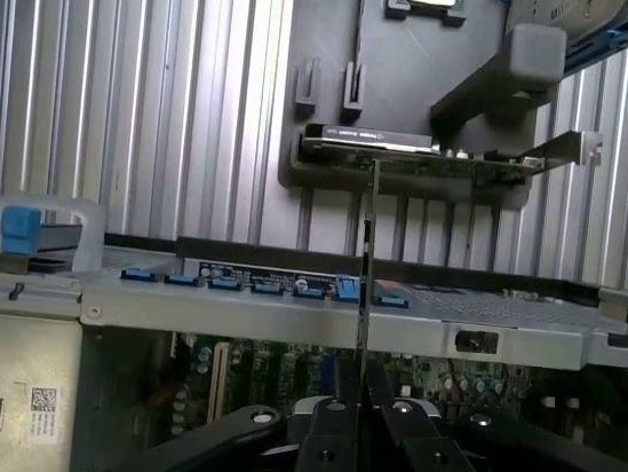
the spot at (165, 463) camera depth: 8 centimeters
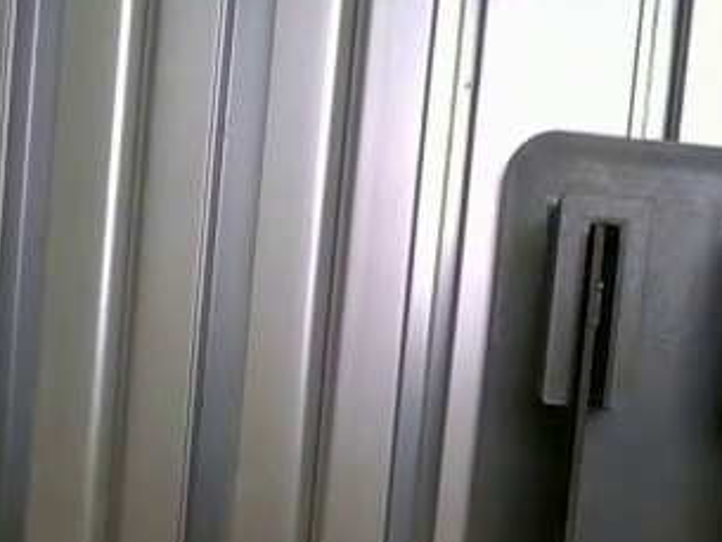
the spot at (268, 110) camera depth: 19 centimeters
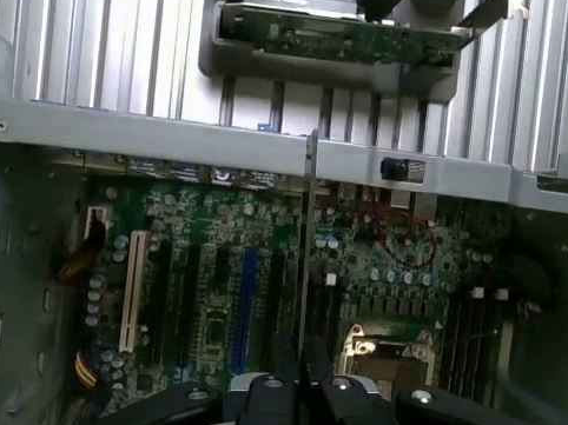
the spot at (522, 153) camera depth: 40 centimeters
